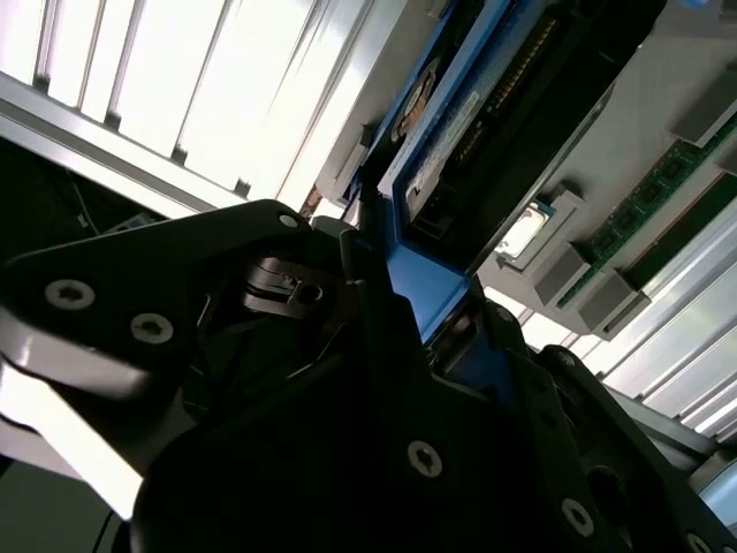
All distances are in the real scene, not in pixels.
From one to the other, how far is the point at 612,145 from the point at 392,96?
0.393ft

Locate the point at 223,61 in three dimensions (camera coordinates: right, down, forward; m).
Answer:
(-0.074, -0.111, 0.235)

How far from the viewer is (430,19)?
21.7 cm

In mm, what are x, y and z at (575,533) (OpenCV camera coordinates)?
(29, 36, 62)

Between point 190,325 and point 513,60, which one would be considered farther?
point 513,60

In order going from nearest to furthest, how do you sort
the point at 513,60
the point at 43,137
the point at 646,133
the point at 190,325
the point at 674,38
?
the point at 190,325 → the point at 513,60 → the point at 674,38 → the point at 646,133 → the point at 43,137

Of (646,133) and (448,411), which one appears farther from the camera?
(646,133)

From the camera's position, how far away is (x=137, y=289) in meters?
0.07

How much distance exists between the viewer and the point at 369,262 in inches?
4.30

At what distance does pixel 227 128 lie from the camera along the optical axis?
0.829 feet

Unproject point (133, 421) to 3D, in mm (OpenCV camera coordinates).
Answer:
(-33, 21, 64)

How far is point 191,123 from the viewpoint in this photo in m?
0.25

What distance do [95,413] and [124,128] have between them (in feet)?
0.78

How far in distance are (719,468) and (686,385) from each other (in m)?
0.07

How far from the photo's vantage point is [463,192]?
0.12 m

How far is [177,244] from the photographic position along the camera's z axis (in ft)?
0.28

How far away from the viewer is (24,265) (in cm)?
6.6

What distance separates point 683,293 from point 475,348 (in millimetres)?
247

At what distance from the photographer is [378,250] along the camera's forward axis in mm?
117

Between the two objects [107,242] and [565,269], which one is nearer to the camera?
[107,242]

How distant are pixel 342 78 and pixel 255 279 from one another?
0.559 feet

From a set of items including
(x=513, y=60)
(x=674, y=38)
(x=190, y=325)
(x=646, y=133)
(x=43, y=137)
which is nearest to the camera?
(x=190, y=325)

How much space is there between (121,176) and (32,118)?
55mm
